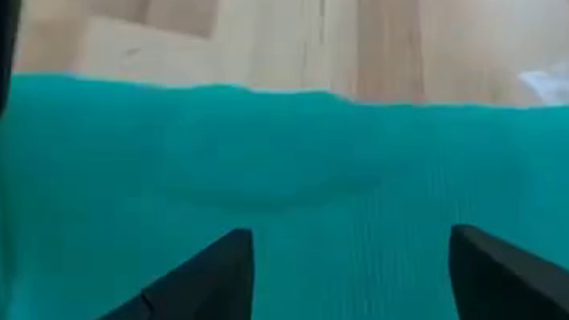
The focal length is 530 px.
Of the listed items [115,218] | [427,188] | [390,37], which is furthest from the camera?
[390,37]

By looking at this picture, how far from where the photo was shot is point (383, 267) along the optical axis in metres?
0.172

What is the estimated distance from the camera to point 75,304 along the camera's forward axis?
14.7 centimetres

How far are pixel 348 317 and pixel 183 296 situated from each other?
0.329 feet

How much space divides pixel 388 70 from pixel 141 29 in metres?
0.099

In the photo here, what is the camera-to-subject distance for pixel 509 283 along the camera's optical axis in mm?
78

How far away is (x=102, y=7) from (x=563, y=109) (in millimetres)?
197

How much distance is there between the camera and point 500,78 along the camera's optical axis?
227 millimetres

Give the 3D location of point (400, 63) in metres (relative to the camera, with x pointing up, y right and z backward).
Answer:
(0.041, 0.049, -0.219)

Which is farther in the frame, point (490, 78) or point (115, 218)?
point (490, 78)

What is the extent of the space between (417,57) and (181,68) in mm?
100

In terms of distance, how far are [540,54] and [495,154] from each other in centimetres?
7.0

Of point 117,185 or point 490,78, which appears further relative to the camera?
point 490,78

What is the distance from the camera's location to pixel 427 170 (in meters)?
0.195

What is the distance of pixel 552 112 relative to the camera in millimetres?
223

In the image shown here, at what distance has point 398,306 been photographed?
167mm

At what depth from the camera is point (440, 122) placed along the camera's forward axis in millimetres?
207

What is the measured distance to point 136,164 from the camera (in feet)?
0.563

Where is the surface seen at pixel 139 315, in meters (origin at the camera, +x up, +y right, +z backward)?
(-0.020, -0.018, -0.066)

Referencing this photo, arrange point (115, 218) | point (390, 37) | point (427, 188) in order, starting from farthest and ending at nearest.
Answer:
point (390, 37) > point (427, 188) > point (115, 218)

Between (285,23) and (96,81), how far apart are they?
0.079 metres

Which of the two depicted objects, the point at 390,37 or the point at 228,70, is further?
the point at 390,37

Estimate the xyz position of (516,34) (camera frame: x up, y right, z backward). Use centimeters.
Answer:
(5.9, 11.0, -24.4)
